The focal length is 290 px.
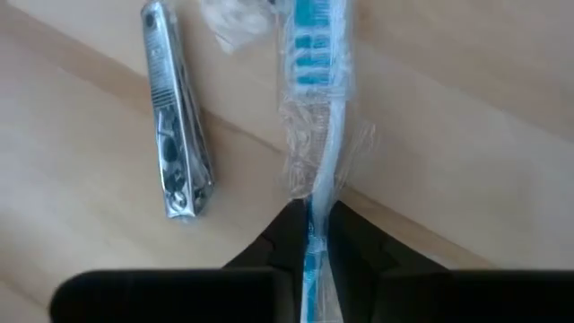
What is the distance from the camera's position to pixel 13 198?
0.145 m

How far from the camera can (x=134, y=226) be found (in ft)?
0.427

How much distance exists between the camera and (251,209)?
0.380ft

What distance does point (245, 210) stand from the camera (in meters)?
0.117

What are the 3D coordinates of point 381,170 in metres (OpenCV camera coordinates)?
(0.033, 0.002, 0.102)

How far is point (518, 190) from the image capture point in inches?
3.69

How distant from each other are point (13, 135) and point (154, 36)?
0.095 meters

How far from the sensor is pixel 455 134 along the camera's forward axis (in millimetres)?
96

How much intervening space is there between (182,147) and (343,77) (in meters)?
0.063

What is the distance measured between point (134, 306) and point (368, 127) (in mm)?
86

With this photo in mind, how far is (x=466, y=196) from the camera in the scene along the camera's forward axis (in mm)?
97

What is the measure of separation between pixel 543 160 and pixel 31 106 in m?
0.207

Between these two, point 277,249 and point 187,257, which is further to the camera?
point 187,257

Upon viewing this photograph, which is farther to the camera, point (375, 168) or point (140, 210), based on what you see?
point (140, 210)

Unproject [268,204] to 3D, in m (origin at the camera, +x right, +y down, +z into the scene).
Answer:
(-0.008, 0.016, 0.114)

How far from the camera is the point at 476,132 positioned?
94mm

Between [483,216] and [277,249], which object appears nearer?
[277,249]
